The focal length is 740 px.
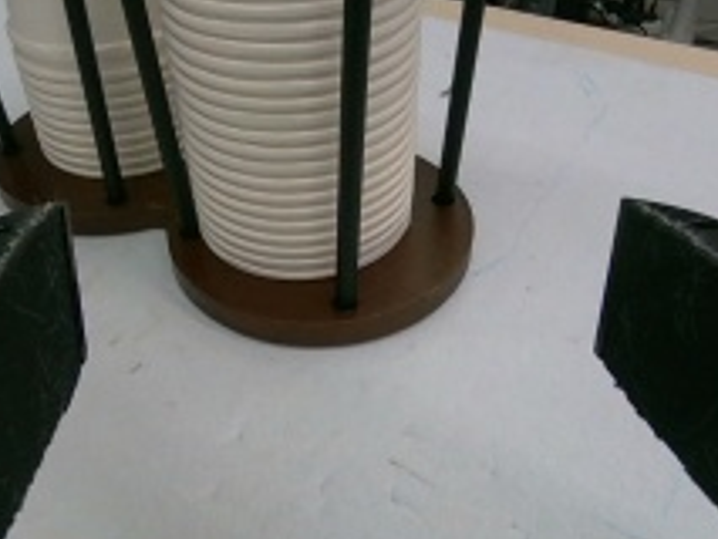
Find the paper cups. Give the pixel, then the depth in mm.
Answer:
[278, 99], 194 mm

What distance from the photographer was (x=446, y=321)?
9.38 inches

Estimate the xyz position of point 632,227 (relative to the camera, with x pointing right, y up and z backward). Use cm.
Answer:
(3.8, 0.6, -10.6)

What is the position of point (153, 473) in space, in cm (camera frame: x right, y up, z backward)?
(-5.6, -5.5, -19.3)

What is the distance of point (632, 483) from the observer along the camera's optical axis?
0.196 meters

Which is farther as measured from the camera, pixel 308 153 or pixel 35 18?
pixel 35 18

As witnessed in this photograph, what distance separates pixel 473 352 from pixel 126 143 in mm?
148

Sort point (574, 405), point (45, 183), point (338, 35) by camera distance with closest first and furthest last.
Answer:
point (338, 35), point (574, 405), point (45, 183)

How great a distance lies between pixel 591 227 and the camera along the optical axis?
0.276 metres

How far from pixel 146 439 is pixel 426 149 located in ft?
0.573

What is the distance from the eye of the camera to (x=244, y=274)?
23.7 cm

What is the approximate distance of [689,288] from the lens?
3.72 inches

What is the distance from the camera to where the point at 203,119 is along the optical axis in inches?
8.13

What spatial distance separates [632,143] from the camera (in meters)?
0.318

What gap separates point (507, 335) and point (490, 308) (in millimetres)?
13

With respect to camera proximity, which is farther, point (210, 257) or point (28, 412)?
point (210, 257)

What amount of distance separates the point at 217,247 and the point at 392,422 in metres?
0.083

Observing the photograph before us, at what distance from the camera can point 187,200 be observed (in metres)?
0.242
